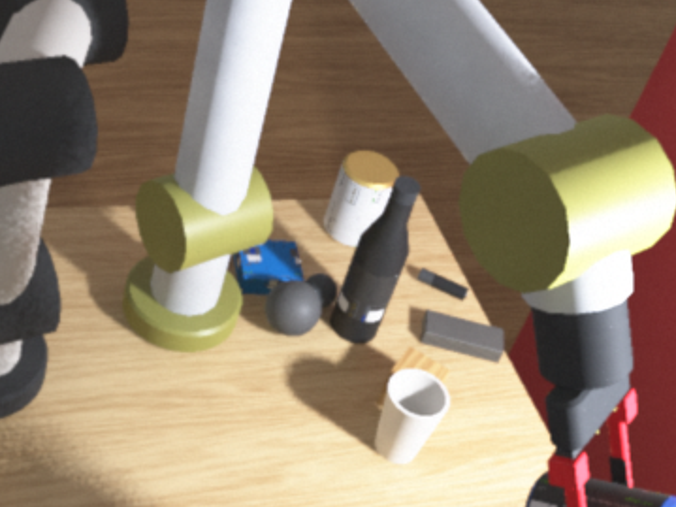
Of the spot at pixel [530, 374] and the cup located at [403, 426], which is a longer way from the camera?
the spot at pixel [530, 374]

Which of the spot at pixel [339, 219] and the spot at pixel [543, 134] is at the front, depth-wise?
the spot at pixel [543, 134]

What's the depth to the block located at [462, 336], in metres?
1.53 m

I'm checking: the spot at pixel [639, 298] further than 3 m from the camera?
no

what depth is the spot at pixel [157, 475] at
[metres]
1.29 m

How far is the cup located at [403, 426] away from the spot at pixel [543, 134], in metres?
0.53 m

